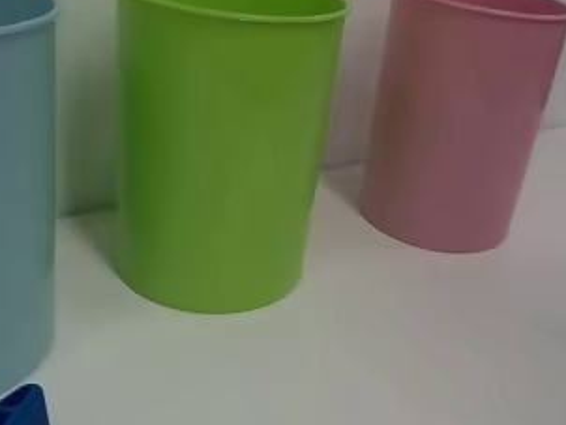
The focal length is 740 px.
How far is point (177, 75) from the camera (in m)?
0.444
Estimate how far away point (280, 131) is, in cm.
46.6
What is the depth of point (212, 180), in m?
0.472
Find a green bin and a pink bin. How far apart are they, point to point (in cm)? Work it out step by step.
Green bin: pixel (225, 107), depth ≈ 44.7 cm
Pink bin: pixel (461, 90), depth ≈ 58.1 cm
Difference across the image ≈ 17.0 cm
Depth difference = 58.1 - 44.7 = 13.4 cm
Straight-line distance = √(difference across the image² + depth difference²) = √(17.0² + 13.4²) = 21.6 cm
